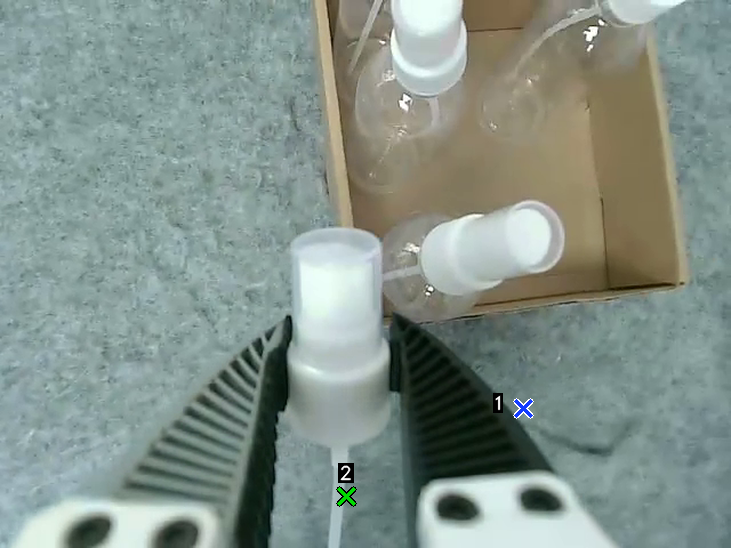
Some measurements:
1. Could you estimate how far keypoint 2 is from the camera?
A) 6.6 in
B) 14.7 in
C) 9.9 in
C
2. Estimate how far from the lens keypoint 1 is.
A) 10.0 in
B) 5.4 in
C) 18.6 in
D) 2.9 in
A
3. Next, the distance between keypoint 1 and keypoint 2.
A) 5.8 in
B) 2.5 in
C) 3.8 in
C
